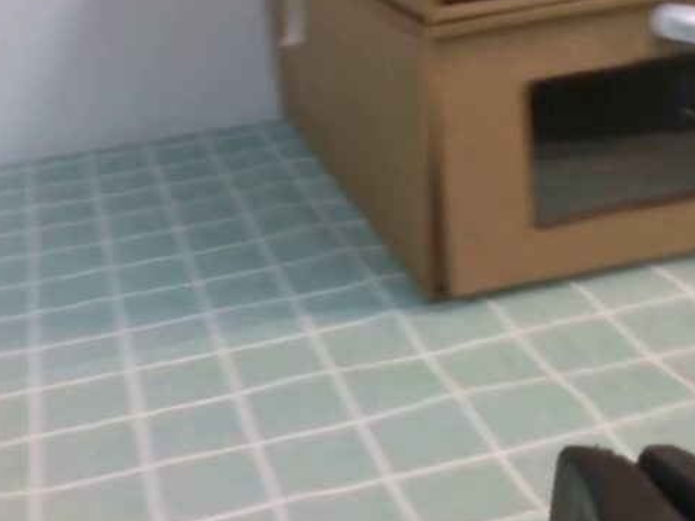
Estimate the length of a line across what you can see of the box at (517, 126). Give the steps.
Physical size ≈ 13.9 cm
Endpoints: (517, 15), (517, 284)
Size in pixels = 284 - 15 = 269 px
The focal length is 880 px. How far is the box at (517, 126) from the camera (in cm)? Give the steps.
Depth = focal length × physical size / size in pixels = 880 × 13.9 / 269 = 45.5 cm
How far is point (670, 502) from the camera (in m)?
0.099
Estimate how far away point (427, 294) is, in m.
0.477
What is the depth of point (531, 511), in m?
0.345
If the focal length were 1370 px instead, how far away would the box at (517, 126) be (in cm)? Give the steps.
Depth = focal length × physical size / size in pixels = 1370 × 13.9 / 269 = 70.8 cm
